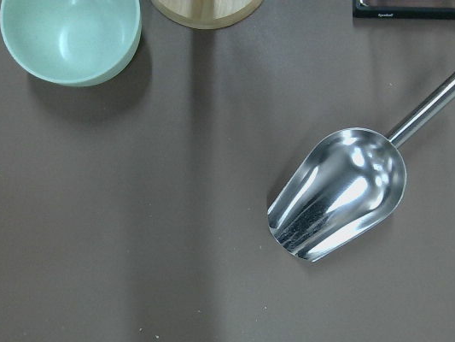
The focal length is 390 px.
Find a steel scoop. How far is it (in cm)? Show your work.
Position in the image: (346, 187)
Edges: (344, 129), (404, 190)
Size in pixels = sqrt((404 - 344)**2 + (190 - 129)**2) = 86 px
True size ~ 8.2 cm
Depth = focal length * true size / size in pixels = 390 * 8.2 / 86 = 37.2 cm
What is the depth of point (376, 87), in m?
0.428
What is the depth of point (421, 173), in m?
0.423
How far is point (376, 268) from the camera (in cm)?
41.8
